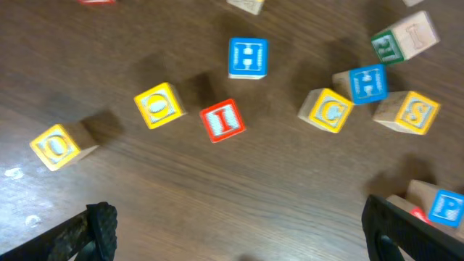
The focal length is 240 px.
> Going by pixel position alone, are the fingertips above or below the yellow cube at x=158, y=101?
Below
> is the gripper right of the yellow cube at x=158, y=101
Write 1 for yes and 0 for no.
1
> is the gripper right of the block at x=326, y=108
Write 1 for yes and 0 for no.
0
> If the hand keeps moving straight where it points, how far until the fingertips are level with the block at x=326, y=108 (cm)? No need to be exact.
Around 12 cm
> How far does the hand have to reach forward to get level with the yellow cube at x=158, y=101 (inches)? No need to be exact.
Around 5 in
